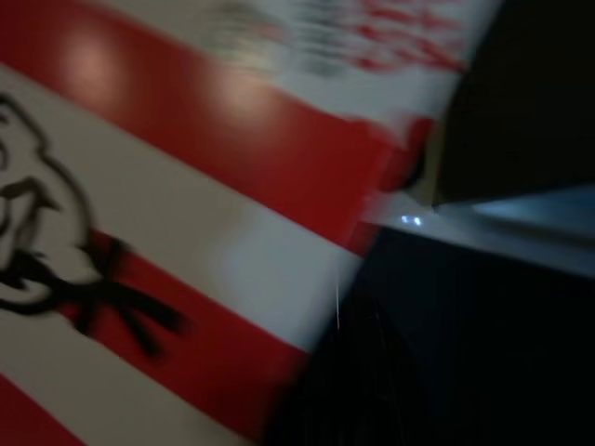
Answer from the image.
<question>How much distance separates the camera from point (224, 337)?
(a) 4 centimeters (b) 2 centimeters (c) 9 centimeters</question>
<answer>c</answer>
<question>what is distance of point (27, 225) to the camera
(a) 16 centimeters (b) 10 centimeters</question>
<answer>b</answer>
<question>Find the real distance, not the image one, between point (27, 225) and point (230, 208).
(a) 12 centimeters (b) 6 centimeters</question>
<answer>b</answer>
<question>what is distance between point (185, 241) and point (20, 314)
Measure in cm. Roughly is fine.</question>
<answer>5 centimeters.</answer>
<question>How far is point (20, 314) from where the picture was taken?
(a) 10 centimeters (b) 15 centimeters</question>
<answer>a</answer>
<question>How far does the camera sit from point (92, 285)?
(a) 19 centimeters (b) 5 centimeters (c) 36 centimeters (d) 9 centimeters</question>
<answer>d</answer>
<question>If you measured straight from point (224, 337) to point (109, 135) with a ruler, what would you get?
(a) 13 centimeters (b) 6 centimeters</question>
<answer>b</answer>
